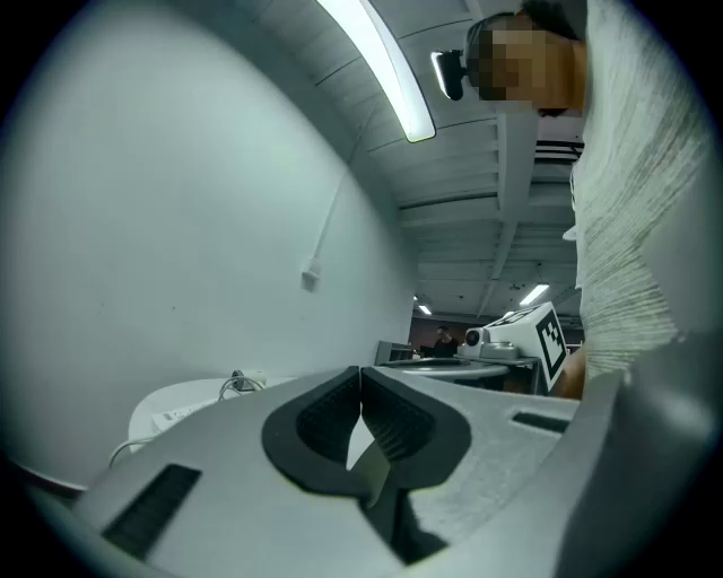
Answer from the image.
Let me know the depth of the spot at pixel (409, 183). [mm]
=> About 1667 millimetres
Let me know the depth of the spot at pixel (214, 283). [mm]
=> About 507 millimetres
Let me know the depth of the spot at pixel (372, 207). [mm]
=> About 1444 millimetres
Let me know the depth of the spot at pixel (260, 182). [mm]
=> About 613 millimetres
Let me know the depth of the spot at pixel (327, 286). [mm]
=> About 1017 millimetres
